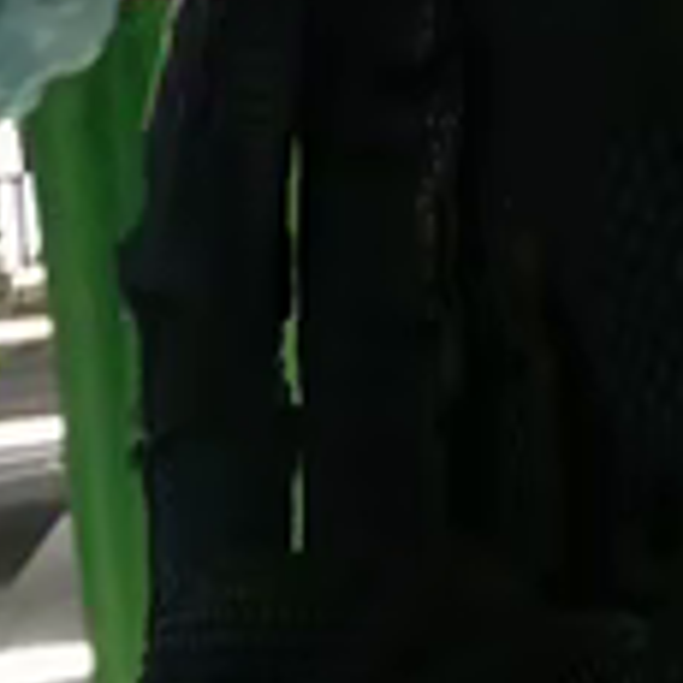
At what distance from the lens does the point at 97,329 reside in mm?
1417

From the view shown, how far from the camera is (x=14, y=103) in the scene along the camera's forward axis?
116 mm

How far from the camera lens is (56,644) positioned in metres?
3.206

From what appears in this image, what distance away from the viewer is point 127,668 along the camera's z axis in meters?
1.473

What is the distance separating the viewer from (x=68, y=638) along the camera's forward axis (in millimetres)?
3203

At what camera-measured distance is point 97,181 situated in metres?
1.399
